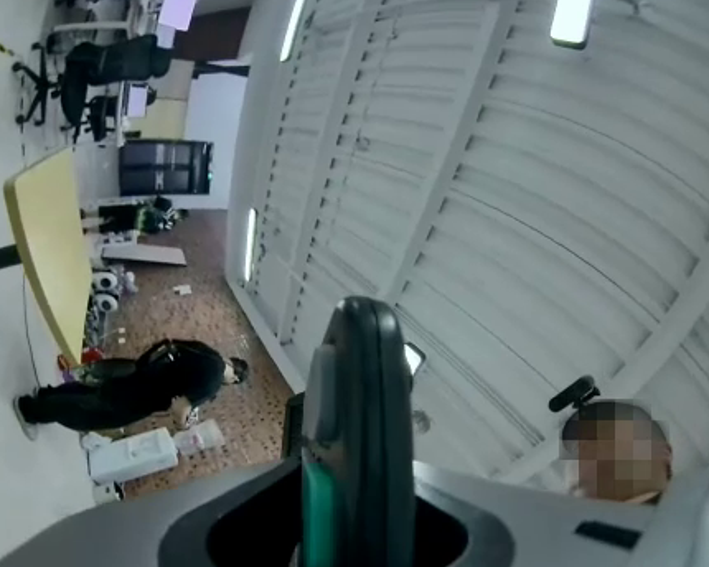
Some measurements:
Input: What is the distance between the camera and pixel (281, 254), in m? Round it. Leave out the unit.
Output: 3.83
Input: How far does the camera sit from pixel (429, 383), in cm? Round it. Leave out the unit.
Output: 207
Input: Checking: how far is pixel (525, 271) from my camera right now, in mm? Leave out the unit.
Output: 1531
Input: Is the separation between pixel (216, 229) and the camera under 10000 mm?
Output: Yes
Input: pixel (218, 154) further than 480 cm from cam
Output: Yes
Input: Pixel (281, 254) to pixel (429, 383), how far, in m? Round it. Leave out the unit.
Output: 2.86
